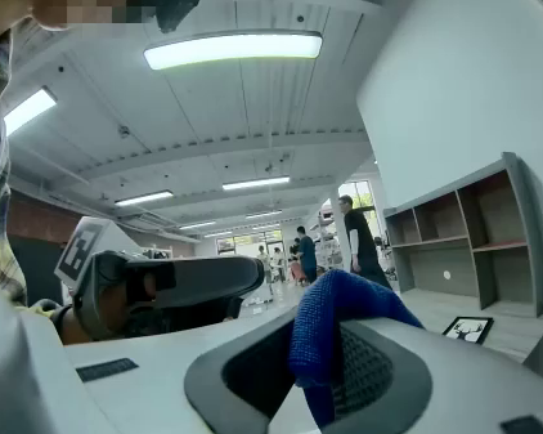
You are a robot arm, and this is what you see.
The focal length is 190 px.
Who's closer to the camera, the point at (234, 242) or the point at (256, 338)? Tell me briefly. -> The point at (256, 338) is in front.
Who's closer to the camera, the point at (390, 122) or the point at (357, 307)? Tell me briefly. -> The point at (357, 307) is in front.
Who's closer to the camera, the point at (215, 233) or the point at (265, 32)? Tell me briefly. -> The point at (265, 32) is in front.
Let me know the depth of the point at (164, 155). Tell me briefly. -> The depth is 2966 millimetres.
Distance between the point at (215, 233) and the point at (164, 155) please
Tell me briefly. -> Approximately 2769 millimetres.
